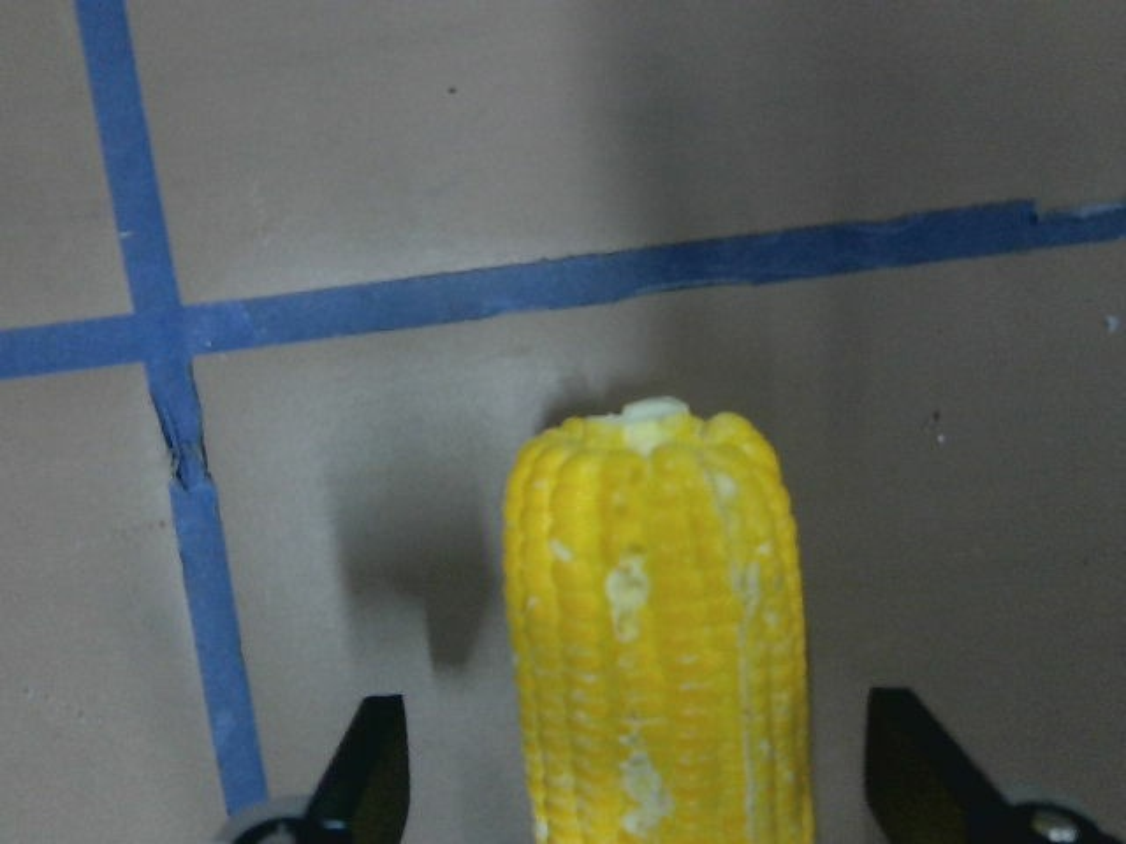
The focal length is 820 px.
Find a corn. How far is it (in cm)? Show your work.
Location: (655, 584)
Endpoints: (510, 631), (802, 618)
Span in pixels = √((802 − 510)² + (631 − 618)²) = 292 px
Real span ≈ 4.7 cm
Distance = focal length × real span ÷ span in pixels = 820 × 4.7 ÷ 292 = 13.2 cm
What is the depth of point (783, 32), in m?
0.149
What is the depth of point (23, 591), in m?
0.167
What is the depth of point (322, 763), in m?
0.170
